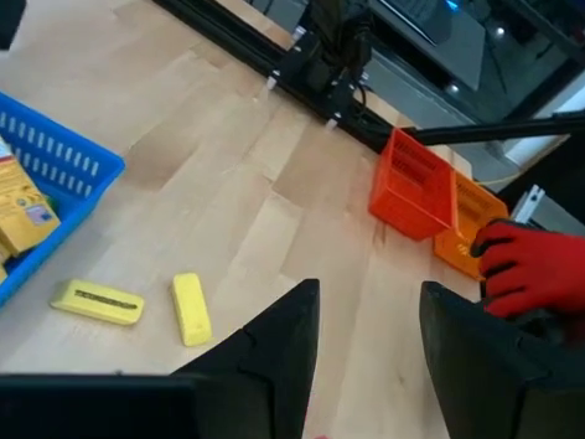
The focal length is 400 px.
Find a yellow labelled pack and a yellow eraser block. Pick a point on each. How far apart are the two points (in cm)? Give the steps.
Yellow labelled pack: pixel (20, 216), depth: about 27.8 cm
Yellow eraser block: pixel (92, 299), depth: about 29.1 cm
Gap across the image: about 7.4 cm
Depth gap = 29.1 - 27.8 = 1.3 cm
Distance = sqrt(gap across the image^2 + depth gap^2) = sqrt(7.4^2 + 1.3^2) = 7.5 cm
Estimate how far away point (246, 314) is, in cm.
36.1
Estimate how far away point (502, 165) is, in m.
3.055
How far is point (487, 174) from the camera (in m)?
2.815
